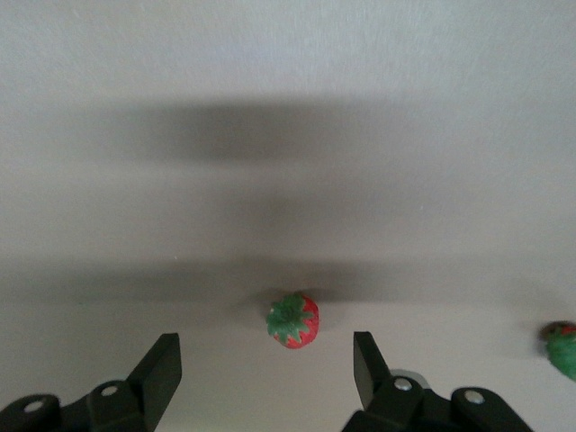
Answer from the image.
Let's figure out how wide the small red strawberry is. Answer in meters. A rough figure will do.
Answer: 0.03
